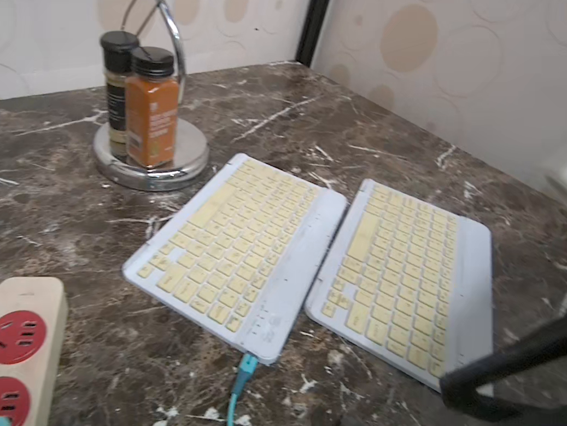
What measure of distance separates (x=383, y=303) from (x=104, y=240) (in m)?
0.26

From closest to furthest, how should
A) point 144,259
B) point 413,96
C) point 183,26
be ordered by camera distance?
1. point 144,259
2. point 183,26
3. point 413,96

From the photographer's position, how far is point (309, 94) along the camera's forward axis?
2.317 feet

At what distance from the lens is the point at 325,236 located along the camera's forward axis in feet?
1.32

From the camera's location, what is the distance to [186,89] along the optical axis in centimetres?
61.1

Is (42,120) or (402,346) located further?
(42,120)

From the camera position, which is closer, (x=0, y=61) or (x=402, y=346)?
(x=402, y=346)

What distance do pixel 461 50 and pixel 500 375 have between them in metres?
0.63

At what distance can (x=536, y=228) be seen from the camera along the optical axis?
531 millimetres

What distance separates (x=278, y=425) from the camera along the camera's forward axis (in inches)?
9.83

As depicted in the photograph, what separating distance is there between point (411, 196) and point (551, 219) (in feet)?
0.61

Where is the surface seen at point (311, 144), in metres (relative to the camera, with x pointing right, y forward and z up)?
(0.035, 0.562, 0.093)

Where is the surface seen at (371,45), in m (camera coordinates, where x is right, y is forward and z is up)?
(0.165, 0.805, 0.314)

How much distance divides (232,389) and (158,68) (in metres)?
0.27

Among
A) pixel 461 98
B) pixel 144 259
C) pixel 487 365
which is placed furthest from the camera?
pixel 461 98

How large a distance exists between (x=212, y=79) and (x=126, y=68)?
0.32 meters

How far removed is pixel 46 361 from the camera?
202 mm

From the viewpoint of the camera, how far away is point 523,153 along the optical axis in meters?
0.68

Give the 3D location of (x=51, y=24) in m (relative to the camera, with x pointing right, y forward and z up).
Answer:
(-0.345, 0.496, 0.265)

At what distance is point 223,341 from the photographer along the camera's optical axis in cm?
28.3

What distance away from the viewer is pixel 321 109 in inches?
26.26

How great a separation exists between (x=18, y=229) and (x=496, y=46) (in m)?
0.73

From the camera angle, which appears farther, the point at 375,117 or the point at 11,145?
the point at 375,117
